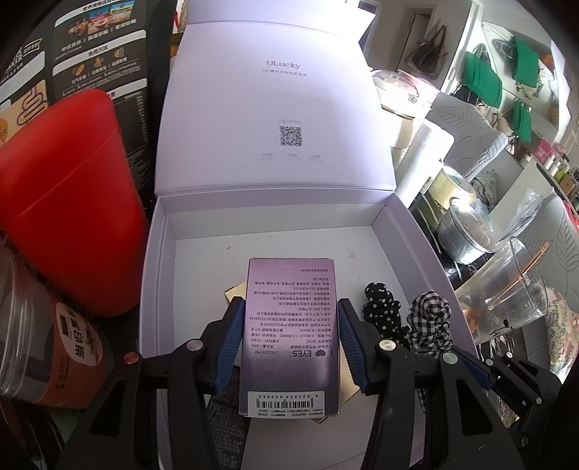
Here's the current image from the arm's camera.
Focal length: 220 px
Of the open white cardboard box at x=409, y=231 and the spot at x=274, y=289, the more remote from the camera is the open white cardboard box at x=409, y=231.
Seen from the camera, the spot at x=305, y=125 lies at a depth of 175 mm.
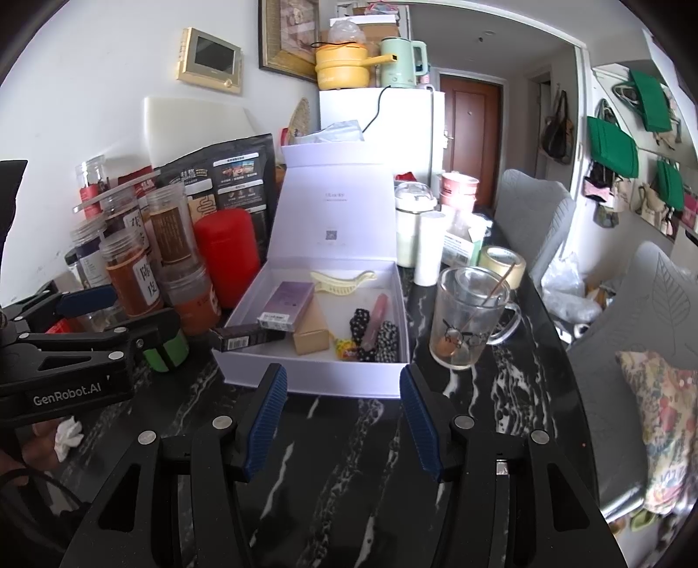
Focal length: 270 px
Of the spot at x=399, y=465 and the spot at x=185, y=231, the more remote from the camera is the spot at x=185, y=231.
Seen from the camera, the spot at x=401, y=510 lies at a depth of 184 mm.
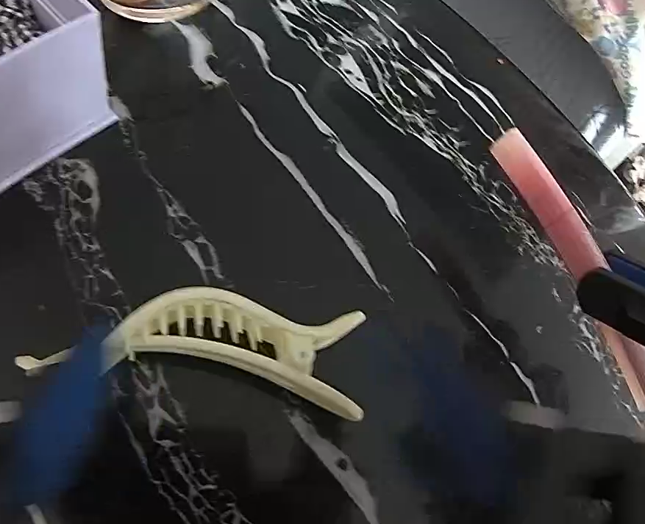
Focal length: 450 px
Seen from the camera, the spot at x=371, y=41 lies at a depth of 247 mm.
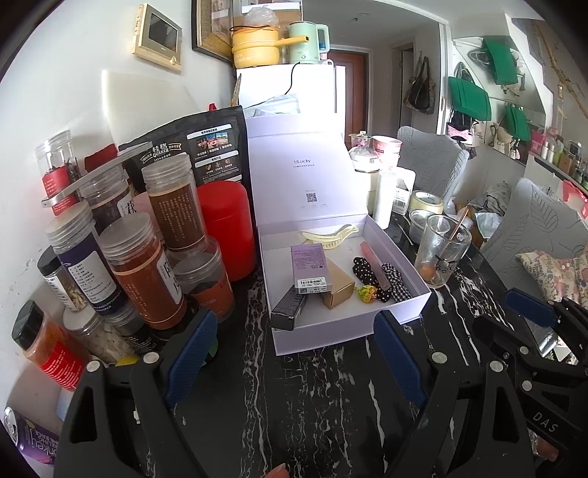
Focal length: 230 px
Seen from the camera, the tan carton at x=339, y=290 lies at a depth of 307 mm.
